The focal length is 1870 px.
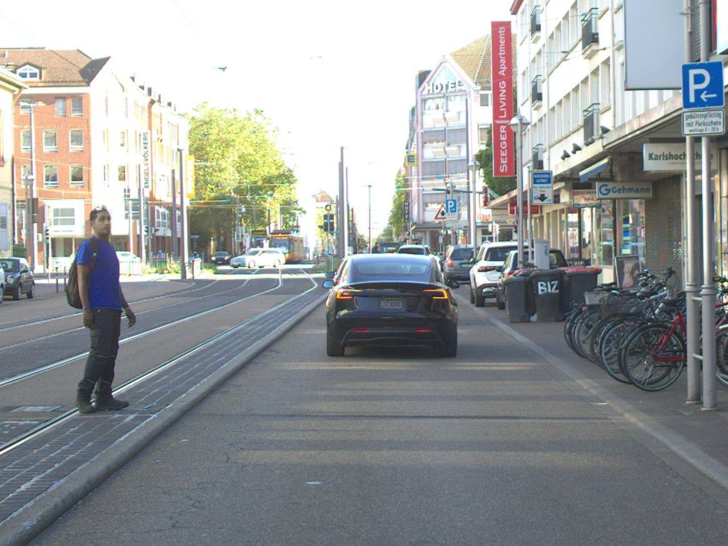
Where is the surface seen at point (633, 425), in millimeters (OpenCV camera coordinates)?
(2403, 1357, 16671)

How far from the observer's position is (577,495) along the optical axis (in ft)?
39.2

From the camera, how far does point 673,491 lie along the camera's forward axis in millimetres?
12183

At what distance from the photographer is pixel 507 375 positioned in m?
23.0

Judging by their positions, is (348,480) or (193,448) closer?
(348,480)

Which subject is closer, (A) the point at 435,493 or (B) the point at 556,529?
(B) the point at 556,529

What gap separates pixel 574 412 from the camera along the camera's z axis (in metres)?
17.9

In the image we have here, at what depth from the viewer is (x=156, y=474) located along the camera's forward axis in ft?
42.6

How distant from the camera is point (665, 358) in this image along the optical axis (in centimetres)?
1960

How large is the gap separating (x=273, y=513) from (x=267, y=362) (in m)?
14.2

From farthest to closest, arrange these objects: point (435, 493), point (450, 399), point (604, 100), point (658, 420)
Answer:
point (604, 100) > point (450, 399) > point (658, 420) > point (435, 493)

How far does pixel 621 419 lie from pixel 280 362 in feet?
29.1

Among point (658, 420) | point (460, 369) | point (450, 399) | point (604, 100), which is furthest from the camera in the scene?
point (604, 100)

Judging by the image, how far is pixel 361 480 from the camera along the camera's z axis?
12593 millimetres

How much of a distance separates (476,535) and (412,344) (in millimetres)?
15009

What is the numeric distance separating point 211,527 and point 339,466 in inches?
122

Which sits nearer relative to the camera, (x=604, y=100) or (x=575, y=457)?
(x=575, y=457)

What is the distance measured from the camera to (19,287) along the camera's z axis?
6064cm

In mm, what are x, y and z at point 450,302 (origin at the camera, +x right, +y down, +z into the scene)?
(1168, 396, 25244)

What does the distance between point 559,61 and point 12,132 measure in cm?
2343

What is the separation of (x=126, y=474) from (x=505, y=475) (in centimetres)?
261

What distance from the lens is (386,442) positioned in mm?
15267

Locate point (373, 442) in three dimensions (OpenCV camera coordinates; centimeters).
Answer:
(8, 136, 1521)
